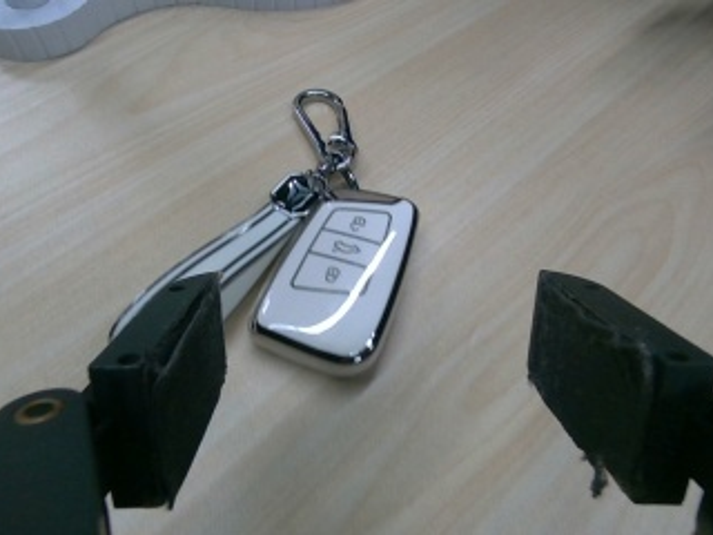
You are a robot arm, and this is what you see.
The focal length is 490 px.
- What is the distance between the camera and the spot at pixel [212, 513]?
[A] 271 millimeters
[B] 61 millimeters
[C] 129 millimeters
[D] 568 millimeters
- [C]
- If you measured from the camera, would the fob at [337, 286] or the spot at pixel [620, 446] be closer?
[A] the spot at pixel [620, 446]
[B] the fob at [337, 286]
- [A]
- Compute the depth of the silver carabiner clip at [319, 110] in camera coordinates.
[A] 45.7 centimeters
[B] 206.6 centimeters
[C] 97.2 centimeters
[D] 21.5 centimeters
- [D]
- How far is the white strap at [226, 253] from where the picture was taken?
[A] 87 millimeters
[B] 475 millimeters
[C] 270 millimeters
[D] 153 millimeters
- [D]
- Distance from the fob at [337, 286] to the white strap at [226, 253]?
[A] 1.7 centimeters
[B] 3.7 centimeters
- [B]
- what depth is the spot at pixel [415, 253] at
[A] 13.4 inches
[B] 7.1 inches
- [B]
